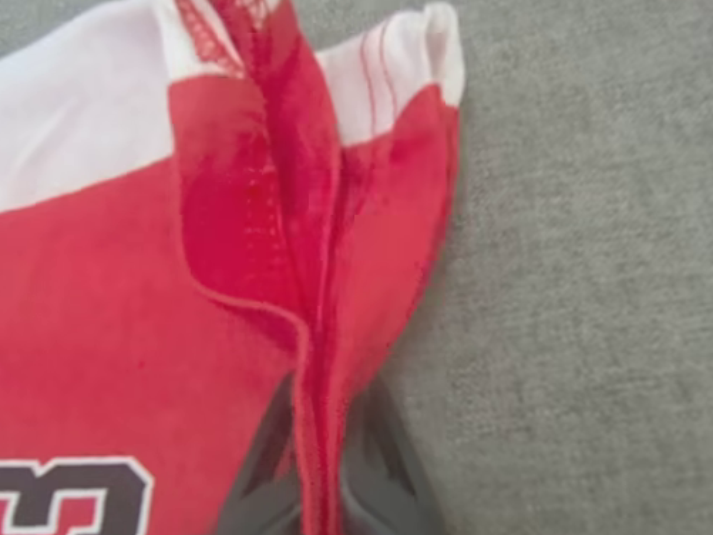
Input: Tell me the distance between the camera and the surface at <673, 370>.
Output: 9.8cm
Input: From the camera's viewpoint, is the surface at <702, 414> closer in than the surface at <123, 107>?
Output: yep
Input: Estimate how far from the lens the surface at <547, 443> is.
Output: 9.6cm
